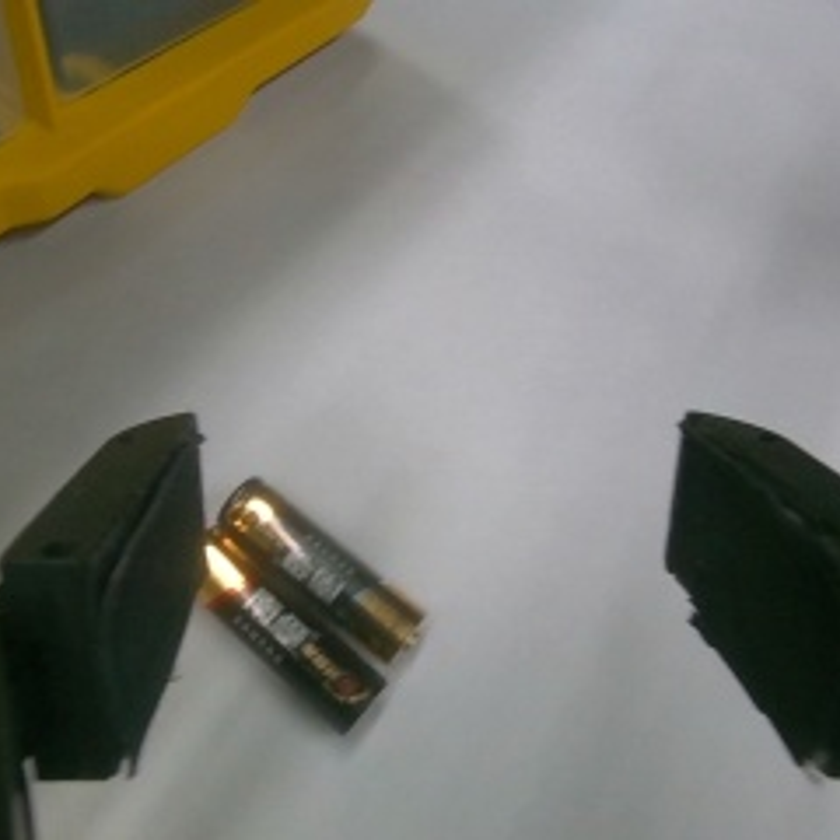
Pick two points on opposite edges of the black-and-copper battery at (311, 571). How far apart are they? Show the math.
Actual span ≈ 4.7 cm
Edge pixels: (229, 504), (403, 645)
Span in pixels = √((403 - 229)² + (645 - 504)²) = 224 px
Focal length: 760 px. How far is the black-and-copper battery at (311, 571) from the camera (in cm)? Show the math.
Depth = focal length × actual span / span in pixels = 760 × 4.7 / 224 = 15.9 cm
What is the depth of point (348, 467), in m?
0.187
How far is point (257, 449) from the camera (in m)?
0.185
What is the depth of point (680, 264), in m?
0.245
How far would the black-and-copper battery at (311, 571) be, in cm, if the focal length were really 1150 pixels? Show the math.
Depth = focal length × actual span / span in pixels = 1150 × 4.7 / 224 = 24.1 cm
